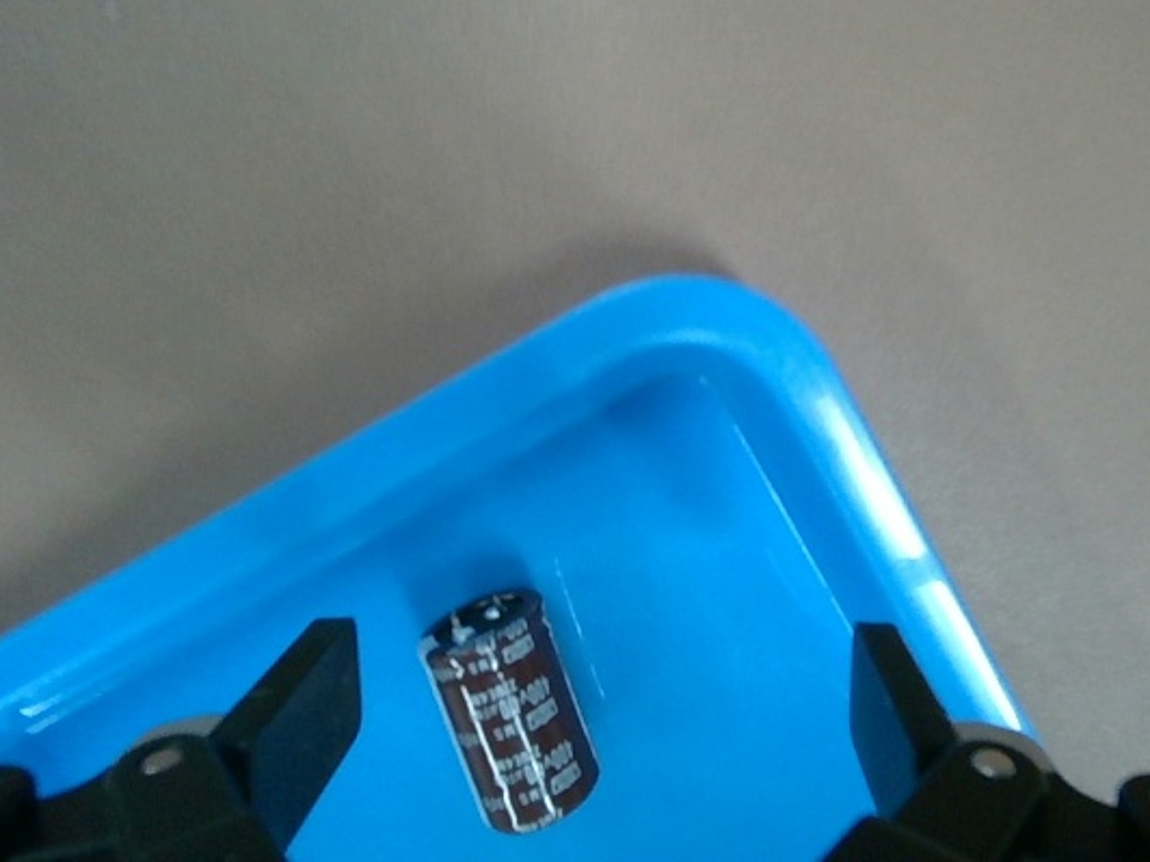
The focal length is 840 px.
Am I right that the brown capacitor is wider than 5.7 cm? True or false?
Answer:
False.
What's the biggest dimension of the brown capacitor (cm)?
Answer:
5.1 cm.
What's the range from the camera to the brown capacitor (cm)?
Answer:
18.0 cm.
